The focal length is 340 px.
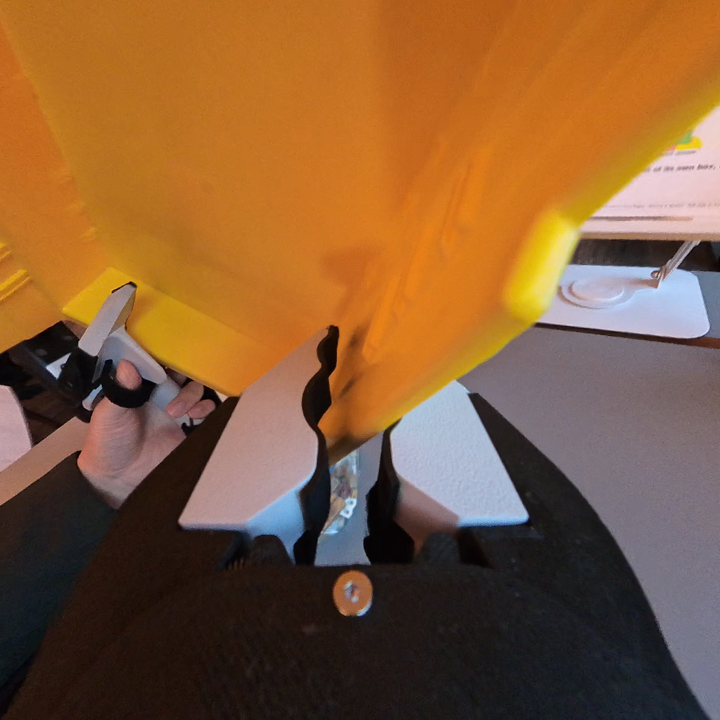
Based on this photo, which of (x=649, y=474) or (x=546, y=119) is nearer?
(x=546, y=119)

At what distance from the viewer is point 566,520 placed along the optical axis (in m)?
0.06

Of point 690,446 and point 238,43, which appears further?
point 690,446

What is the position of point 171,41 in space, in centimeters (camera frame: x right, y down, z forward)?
(-6.7, -11.3, 11.9)

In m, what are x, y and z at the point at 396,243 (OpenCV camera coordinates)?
(0.014, -0.045, 0.130)

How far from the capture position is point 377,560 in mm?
282

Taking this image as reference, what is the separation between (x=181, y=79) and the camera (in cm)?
12.8

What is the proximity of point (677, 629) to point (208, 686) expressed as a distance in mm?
311

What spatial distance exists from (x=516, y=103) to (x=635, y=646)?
0.294 ft

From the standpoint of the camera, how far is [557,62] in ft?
0.17

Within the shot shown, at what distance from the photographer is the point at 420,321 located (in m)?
0.07

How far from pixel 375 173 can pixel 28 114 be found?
18.4cm

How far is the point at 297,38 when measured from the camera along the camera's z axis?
105 millimetres

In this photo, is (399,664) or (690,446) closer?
(399,664)

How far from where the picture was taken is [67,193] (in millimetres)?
204

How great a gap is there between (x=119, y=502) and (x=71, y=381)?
0.10 meters

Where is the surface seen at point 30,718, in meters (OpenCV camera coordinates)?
(-0.041, 0.044, 0.042)

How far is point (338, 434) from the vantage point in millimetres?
107

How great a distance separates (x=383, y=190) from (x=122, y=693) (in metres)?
0.14

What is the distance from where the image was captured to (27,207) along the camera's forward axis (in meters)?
0.19

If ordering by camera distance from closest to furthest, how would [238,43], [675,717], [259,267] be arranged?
[675,717] < [238,43] < [259,267]

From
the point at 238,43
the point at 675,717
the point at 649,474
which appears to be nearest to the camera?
the point at 675,717

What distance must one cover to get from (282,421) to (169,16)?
0.14m
